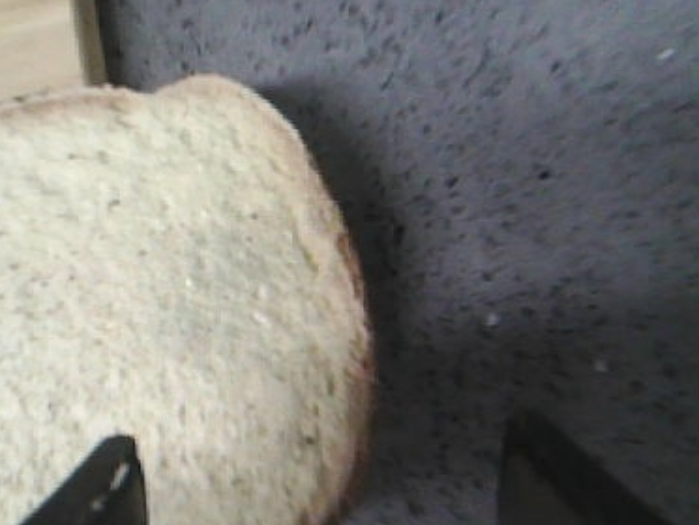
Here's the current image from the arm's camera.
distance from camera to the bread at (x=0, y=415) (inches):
7.3
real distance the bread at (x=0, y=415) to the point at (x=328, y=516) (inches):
2.7
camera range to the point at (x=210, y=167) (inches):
7.5
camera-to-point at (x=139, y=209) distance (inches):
7.5
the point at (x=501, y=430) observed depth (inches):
8.2
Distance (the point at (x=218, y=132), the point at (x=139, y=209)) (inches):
0.9
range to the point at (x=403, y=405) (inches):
8.3
